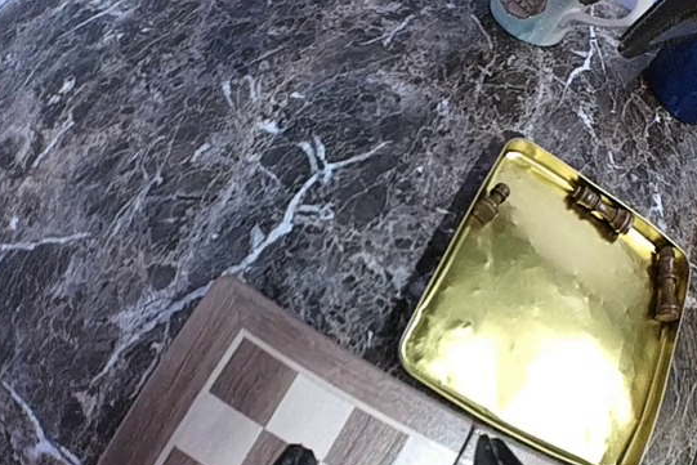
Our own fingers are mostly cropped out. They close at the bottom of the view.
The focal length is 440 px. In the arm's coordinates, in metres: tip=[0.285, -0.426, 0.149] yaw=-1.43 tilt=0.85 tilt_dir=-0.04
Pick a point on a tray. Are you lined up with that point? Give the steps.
Tray: pixel (535, 331)
Going straight down, the gripper lands at: (350, 437)
Offset right in the image ≈ 0.112 m
Offset up in the image ≈ 0.055 m
Image right, in the arm's axes = (cos(yaw), sin(yaw)) = (cos(-1.43), sin(-1.43)) = (0.140, -0.990)
Image up, in the arm's axes = (-sin(yaw), cos(yaw)) = (0.990, 0.140)
Move = offset right × image right + offset up × image up = 0.112 × (0.140, -0.990) + 0.055 × (0.990, 0.140) = (0.070, -0.103) m
New position = tip + move = (0.285, -0.426) + (0.070, -0.103) = (0.355, -0.529) m
Length of the move = √(0.070² + (-0.103)²) = 0.125 m
Lined up (within 0.02 m)? 0.125 ≥ 0.02, so no
